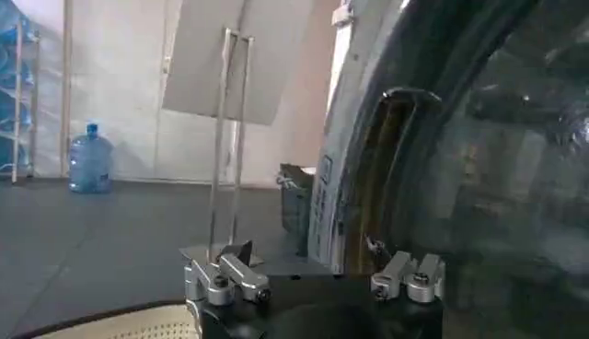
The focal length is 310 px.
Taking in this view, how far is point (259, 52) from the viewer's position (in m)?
1.588

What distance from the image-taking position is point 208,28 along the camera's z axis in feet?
4.508

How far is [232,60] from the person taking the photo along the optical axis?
1.521 meters

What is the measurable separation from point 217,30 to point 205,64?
0.525ft

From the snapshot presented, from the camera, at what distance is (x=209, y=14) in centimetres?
134.7

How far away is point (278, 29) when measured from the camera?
1.586 metres

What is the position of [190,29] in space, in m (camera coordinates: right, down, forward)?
(-0.475, -0.638, 1.331)

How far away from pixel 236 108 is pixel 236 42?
1.081 ft

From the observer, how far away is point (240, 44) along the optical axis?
1.511 metres

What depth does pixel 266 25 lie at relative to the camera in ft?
5.036

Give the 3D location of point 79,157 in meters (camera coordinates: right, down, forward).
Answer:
(-2.192, -0.176, 3.026)

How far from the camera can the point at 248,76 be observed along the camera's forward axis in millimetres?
1629

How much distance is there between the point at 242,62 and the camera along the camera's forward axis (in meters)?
1.557

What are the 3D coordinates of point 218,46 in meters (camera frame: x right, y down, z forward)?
(-0.379, -0.612, 1.445)

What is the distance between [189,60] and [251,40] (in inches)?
13.20
